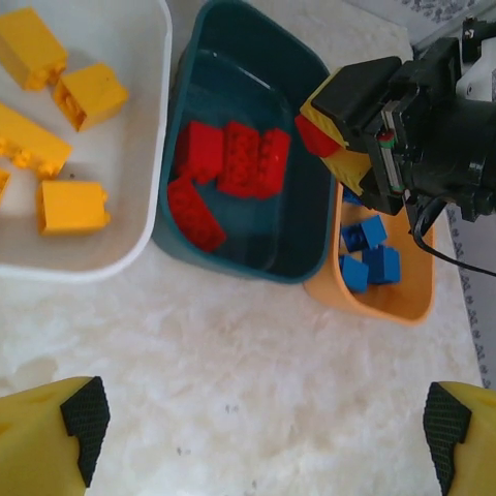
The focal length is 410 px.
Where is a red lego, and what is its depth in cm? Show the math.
Location: (190, 212)
Edges: (171, 182), (213, 249)
Span in the image = sqrt((213 - 171)**2 + (249 - 182)**2) = 79 px
Physical span ~ 6.6 cm
Distance = focal length * physical span / span in the image = 410 * 6.6 / 79 = 34.3 cm
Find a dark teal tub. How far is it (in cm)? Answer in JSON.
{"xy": [245, 72], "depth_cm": 42.7}
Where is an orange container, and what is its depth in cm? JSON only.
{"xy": [404, 302], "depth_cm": 47.4}
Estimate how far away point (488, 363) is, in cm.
68.2
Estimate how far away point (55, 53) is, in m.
0.286
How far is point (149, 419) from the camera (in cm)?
31.3
